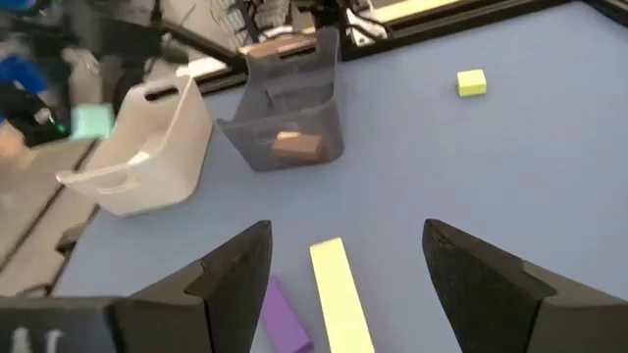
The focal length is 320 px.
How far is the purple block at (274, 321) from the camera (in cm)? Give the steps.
Real span ≈ 2.3 cm
Opposite edges: (265, 326), (292, 312)
Apparent span = sqrt((292 - 265)^2 + (326 - 312)^2) = 30 px
Depth = focal length * real span / apparent span = 320 * 2.3 / 30 = 24.5 cm
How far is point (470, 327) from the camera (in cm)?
7.8
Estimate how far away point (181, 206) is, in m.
0.388
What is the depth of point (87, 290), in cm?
33.5
